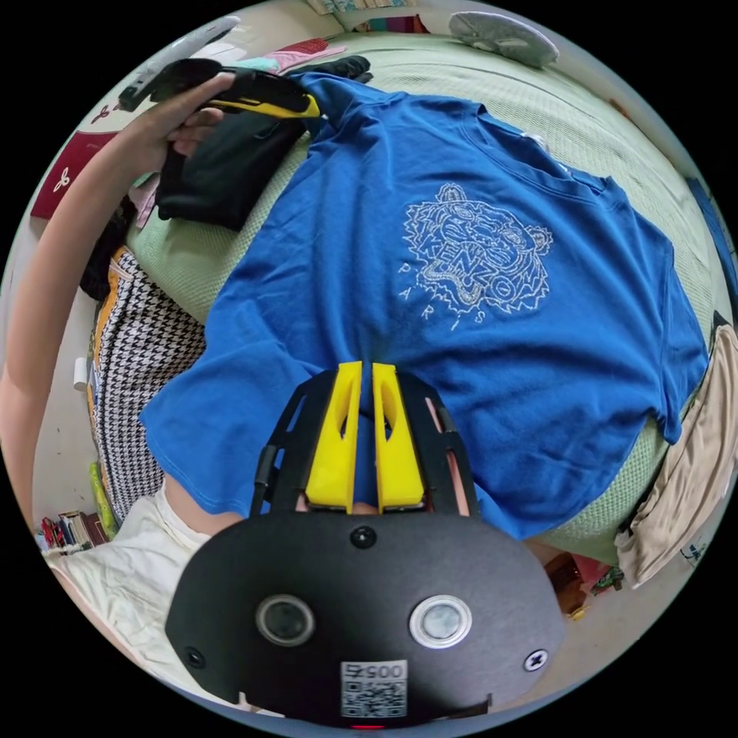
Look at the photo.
Find the real distance, not the image one, between point (284,329) and the blue short sleeve @ (430,308). Give it in cm. Return JSON.
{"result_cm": 12.3}
What distance is the blue short sleeve @ (430,308) from the camera at? Give it in cm. Return JSON.
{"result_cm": 14.7}
does point (229,231) sit further than 10 cm away from the lens
Return JSON.
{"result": true}
Tell me if point (434,378) is beyond 20 cm from the camera. Return JSON.
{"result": false}
Can you tell how far point (547,470) is from the camera? Give it in cm. Return JSON.
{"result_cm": 12.1}
camera to point (284,329) distance pls
Give it in cm. Return JSON.
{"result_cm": 17.7}
